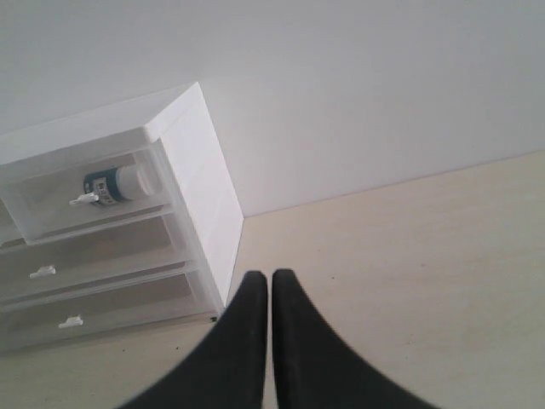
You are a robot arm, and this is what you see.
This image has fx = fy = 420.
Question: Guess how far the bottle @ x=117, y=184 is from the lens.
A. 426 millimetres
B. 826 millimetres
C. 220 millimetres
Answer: A. 426 millimetres

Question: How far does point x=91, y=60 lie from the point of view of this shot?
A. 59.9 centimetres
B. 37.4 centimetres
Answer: A. 59.9 centimetres

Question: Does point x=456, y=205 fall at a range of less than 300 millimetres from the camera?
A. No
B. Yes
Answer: A. No

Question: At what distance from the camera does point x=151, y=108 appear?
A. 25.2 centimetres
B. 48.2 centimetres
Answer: B. 48.2 centimetres

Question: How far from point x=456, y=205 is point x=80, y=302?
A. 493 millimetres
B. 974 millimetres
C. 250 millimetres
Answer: A. 493 millimetres

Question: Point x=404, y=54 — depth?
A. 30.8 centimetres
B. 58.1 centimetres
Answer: B. 58.1 centimetres

